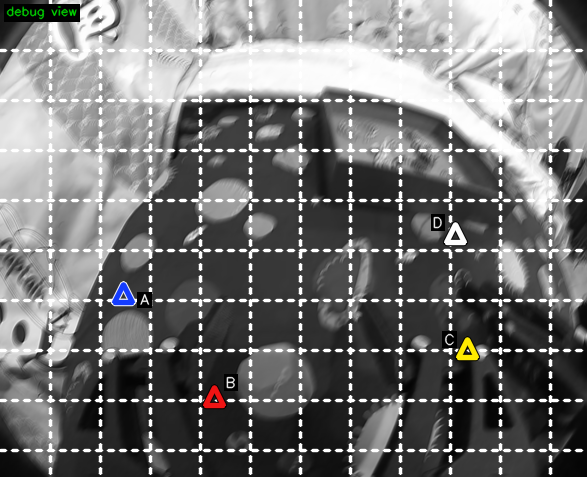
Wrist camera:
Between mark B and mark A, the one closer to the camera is mark B.
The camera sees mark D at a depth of 20 centimetres.
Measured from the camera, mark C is 13 centimetres away.
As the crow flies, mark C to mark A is 28 centimetres.
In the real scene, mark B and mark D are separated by 26 centimetres, point to point.
